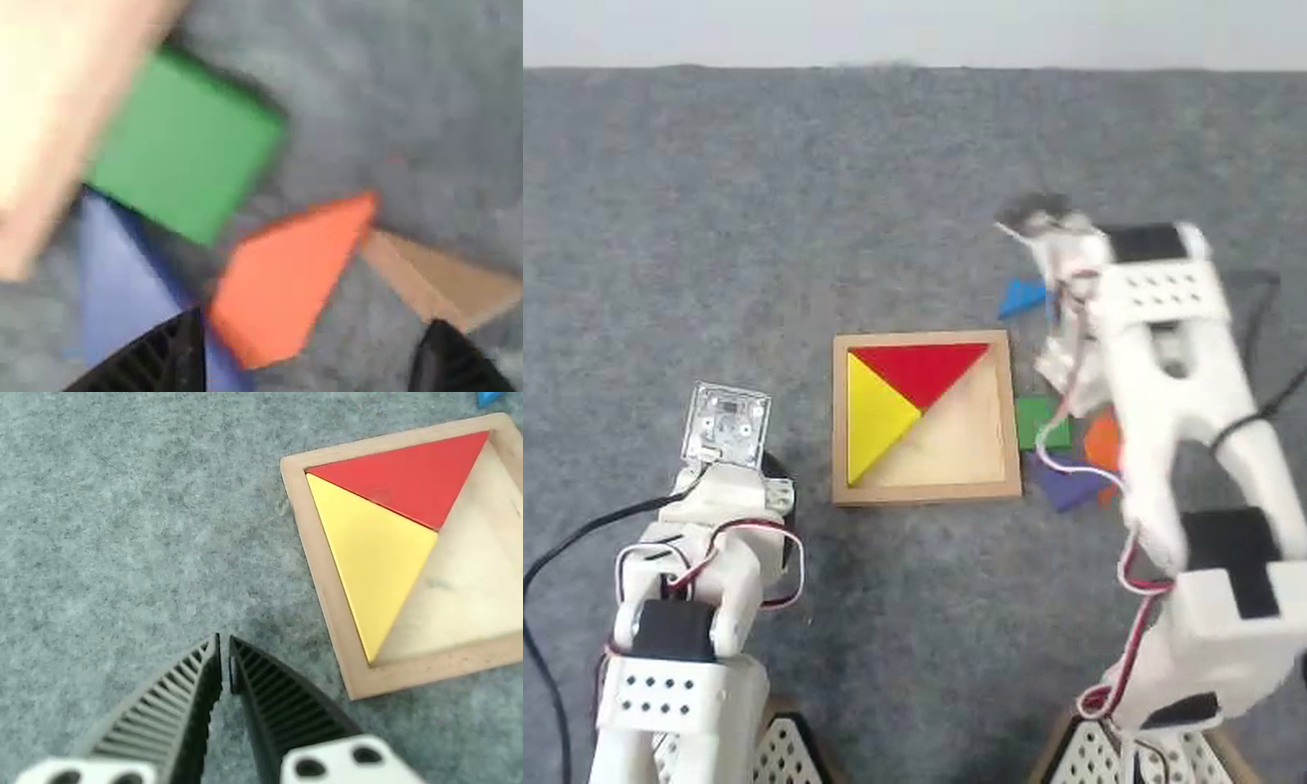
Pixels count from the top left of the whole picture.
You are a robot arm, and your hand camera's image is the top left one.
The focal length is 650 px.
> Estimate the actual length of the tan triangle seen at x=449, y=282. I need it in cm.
~3.6 centimetres.
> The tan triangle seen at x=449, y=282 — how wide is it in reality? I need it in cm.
~1.9 centimetres.
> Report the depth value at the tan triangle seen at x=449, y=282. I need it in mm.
~160 millimetres.
